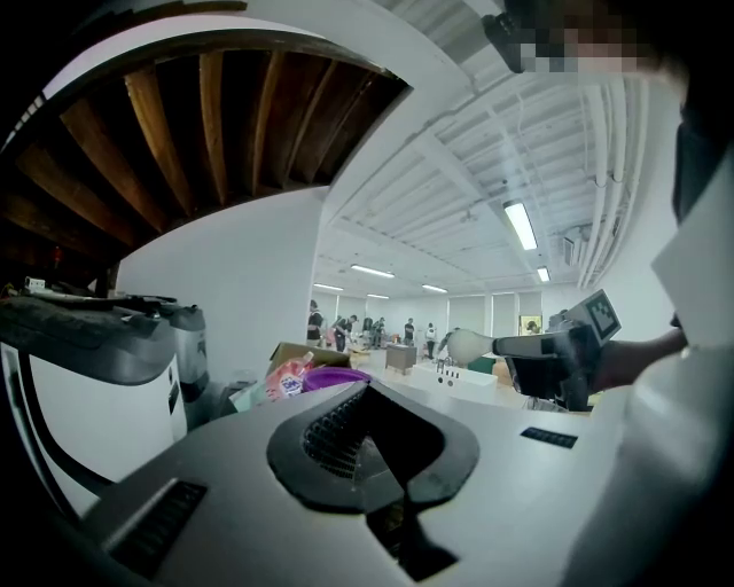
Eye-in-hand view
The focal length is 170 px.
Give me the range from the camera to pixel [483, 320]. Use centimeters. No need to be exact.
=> 467 cm
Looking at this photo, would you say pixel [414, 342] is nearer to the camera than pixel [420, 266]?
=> No
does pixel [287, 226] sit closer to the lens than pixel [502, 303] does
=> Yes
